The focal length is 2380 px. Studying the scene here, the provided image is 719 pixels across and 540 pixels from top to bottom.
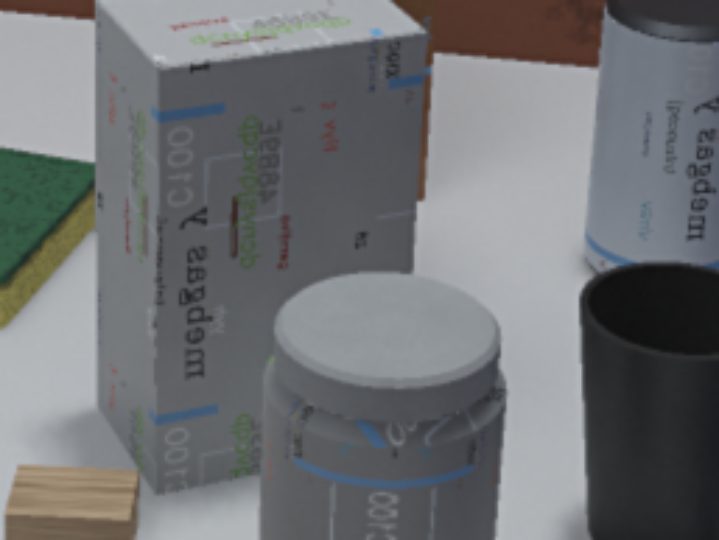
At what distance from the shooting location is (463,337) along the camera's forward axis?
2.287 ft

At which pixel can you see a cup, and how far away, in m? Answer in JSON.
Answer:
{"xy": [670, 407], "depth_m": 0.786}

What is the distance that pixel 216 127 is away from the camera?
2.602 feet

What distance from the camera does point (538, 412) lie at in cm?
91.3

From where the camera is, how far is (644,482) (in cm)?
80.6

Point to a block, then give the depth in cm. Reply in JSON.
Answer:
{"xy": [71, 519], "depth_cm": 80.0}

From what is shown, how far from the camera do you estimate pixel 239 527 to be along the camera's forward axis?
837 millimetres

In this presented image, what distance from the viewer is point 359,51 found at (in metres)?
0.80

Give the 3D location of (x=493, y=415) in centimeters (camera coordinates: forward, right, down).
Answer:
(69.7, 3.9, 4.2)

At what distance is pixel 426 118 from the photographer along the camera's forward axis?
1047mm

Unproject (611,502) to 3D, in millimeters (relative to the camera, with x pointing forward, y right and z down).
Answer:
(819, 86, 79)

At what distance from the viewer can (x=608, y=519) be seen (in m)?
0.82

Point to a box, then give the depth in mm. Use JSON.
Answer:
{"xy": [239, 194], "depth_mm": 809}
